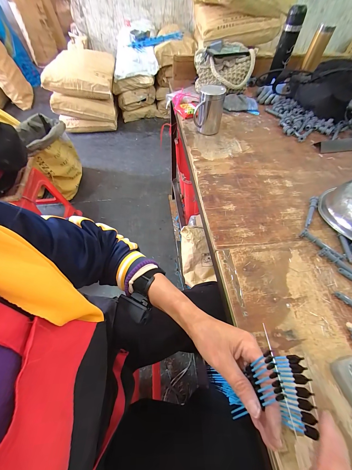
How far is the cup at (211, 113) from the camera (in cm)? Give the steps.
Edge pixels: (214, 85), (204, 135)
Actual span: about 16.5 cm
Apparent span = sqrt((214 - 204)^2 + (135 - 85)^2) = 51 px
Focal length: about 190 px
Depth = focal length * actual span / apparent span = 190 * 16.5 / 51 = 61.5 cm
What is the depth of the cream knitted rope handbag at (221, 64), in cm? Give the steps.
Edge pixels: (194, 63), (255, 63)
Actual span: about 24.1 cm
Apparent span = 255 - 194 = 61 px
Depth = focal length * actual span / apparent span = 190 * 24.1 / 61 = 75.1 cm
